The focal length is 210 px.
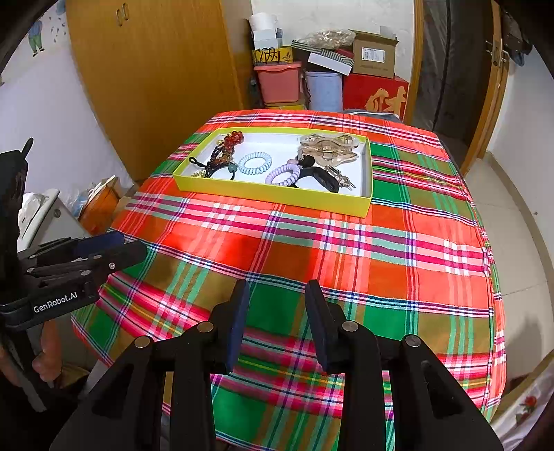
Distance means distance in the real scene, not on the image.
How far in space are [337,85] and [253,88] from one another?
1.378 feet

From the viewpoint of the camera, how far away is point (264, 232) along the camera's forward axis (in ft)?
0.798

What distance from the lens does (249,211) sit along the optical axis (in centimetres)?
26.5

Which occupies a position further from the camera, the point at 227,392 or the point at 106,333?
the point at 106,333

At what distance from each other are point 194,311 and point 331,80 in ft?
3.583

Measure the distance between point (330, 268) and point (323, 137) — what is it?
205 millimetres

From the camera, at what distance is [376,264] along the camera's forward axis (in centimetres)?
20.3

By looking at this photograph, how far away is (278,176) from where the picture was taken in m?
0.300

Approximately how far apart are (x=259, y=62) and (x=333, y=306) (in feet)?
3.572

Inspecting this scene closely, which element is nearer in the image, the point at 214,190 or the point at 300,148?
the point at 214,190

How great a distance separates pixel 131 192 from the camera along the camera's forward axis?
1.065 m

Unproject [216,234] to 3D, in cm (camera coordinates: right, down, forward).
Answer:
(-7.1, 0.2, 25.0)

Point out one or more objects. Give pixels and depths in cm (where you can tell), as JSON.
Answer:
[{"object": "small gold pin", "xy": [340, 179], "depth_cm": 27.8}, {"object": "pale blue spiral hair tie", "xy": [255, 162]}, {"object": "wooden wardrobe", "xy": [155, 69], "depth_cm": 56.3}, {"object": "lilac spiral hair tie", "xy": [283, 175]}, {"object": "shallow yellow tray", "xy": [274, 195], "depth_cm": 25.7}, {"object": "worktop", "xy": [433, 274], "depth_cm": 18.4}]

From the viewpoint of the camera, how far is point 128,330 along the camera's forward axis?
181 millimetres

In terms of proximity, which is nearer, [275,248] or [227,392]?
[227,392]

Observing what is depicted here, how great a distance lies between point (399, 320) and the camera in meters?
0.164

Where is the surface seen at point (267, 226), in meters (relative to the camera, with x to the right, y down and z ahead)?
(-0.010, -0.007, 0.247)

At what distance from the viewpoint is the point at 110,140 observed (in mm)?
836
